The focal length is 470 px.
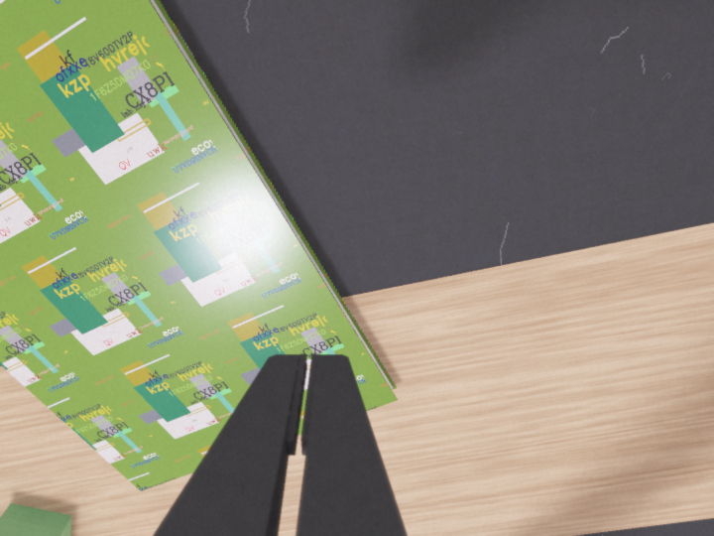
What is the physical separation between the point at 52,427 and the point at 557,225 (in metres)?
0.28

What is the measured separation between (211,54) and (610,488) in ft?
1.01

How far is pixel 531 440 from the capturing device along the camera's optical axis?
10.16 inches

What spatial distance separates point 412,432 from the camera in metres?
0.26

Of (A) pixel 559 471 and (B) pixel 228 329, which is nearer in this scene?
(B) pixel 228 329

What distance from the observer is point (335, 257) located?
0.674 feet

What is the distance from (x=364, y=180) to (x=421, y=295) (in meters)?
0.06

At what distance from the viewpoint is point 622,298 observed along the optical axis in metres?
0.21

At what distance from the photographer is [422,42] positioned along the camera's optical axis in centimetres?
16.4

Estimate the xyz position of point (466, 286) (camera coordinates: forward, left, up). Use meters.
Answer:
(0.211, -0.049, -0.008)

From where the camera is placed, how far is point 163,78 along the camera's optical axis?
0.16 meters

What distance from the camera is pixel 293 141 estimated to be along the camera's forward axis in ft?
0.59

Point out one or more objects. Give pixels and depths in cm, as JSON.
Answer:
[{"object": "book", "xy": [145, 241], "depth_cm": 19.2}]

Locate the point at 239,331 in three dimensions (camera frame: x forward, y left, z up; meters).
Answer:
(0.213, 0.053, -0.029)

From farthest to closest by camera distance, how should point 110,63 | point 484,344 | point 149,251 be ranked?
point 484,344
point 149,251
point 110,63

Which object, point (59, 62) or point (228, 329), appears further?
point (228, 329)

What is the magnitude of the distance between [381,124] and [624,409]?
0.640 feet

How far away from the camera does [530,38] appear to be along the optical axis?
0.16 meters
